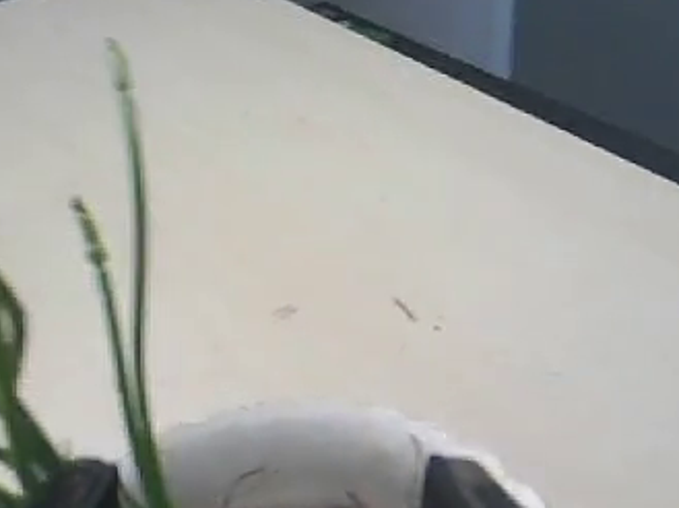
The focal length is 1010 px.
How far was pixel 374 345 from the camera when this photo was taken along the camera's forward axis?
0.42 meters

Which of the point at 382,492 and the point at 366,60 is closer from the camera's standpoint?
the point at 382,492

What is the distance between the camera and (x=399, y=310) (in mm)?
438

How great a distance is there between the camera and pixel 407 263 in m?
0.47

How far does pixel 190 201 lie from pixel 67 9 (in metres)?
0.28

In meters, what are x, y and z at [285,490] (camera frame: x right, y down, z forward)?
(-0.014, 0.062, 0.267)

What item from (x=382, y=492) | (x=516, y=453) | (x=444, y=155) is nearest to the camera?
(x=382, y=492)

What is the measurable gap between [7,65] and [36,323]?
10.86 inches

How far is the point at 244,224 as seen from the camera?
1.627ft

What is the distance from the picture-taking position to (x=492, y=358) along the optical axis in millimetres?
411

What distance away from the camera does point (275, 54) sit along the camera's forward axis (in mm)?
653

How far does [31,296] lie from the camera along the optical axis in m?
0.45

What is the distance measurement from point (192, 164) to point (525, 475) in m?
0.26

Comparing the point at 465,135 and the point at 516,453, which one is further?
the point at 465,135

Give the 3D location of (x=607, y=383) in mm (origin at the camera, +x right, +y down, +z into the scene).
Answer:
(103, 50, 399)

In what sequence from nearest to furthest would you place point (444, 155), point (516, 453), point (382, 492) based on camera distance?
1. point (382, 492)
2. point (516, 453)
3. point (444, 155)

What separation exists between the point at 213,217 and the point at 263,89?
14.0cm

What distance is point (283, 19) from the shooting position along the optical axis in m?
0.70

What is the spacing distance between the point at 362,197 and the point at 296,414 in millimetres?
259

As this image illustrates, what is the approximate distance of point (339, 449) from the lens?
0.26 meters

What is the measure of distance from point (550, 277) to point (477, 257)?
0.03 m

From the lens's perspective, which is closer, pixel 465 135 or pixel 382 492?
pixel 382 492

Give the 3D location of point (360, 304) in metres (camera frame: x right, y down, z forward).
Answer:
(0.009, 0.022, 0.442)
